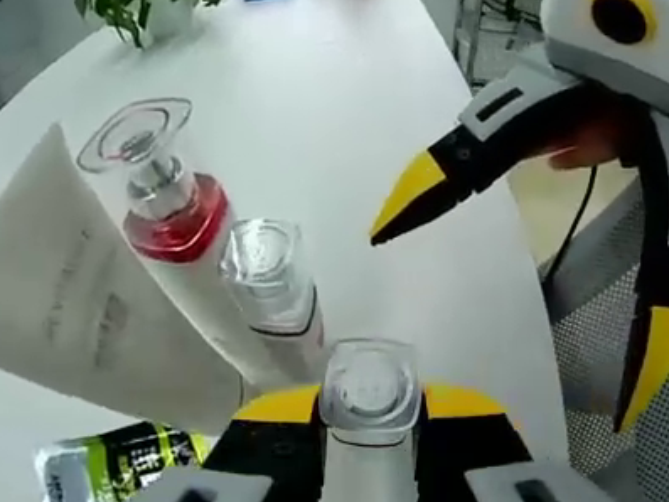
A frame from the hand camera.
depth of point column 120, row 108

About 45.8 centimeters.

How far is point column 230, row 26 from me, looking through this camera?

The camera is 65.6 centimeters from point column 230, row 26.

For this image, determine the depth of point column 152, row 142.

Maybe 9.9 centimeters.

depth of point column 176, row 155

That's 11.4 centimeters.

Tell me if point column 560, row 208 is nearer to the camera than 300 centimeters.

yes

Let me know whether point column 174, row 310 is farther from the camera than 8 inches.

no

